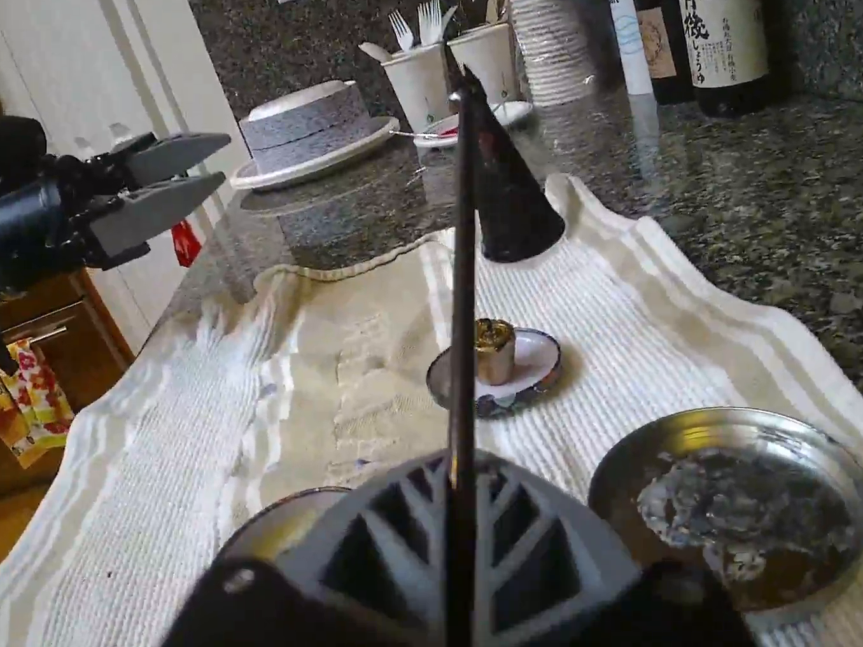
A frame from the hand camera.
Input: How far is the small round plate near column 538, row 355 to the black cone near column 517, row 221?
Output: 9.9 cm
